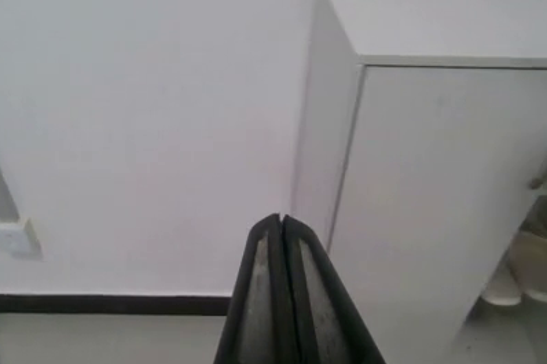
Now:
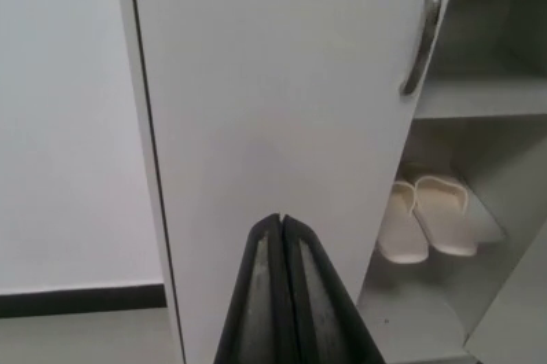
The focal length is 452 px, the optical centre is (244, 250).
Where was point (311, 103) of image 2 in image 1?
[461, 193]
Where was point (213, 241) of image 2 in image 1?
[360, 281]
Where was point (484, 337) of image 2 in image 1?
out of view
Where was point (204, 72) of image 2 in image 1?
[391, 171]
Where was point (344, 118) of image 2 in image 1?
[482, 204]
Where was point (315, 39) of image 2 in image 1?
[475, 154]
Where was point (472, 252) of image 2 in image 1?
out of view
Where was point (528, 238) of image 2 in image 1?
out of view
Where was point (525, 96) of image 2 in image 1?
out of view
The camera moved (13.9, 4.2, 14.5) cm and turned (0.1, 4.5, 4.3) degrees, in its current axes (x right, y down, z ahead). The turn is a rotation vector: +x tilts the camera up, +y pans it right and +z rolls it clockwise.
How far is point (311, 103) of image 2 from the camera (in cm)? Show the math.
Same point in image 1: (461, 193)
Lens distortion: small
With the camera's turn undone = (461, 193) rotated by (-0.1, -4.5, -4.3) degrees = (414, 181)
Disparity in x = 414 - 311 = 103 px
Pixels from centre = 414 - 244 = 170 px
Depth = (focal length * move right - pixels from centre * move ahead) / disparity = (452 * 13.9 - 170 * 14.5) / 103 = (6282.8 - 2465) / 103 = 3817.8 / 103 = 37.1 cm
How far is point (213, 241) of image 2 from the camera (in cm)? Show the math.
Same point in image 1: (360, 281)
Lens distortion: small
With the camera's turn undone = (360, 281) rotated by (-0.1, -4.5, -4.3) degrees = (325, 274)
Disparity in x = 325 - 213 = 112 px
Pixels from centre = 325 - 244 = 81 px
Depth = (focal length * move right - pixels from centre * move ahead) / disparity = (452 * 13.9 - 81 * 14.5) / 112 = (6282.8 - 1174.5) / 112 = 5108.3 / 112 = 45.6 cm
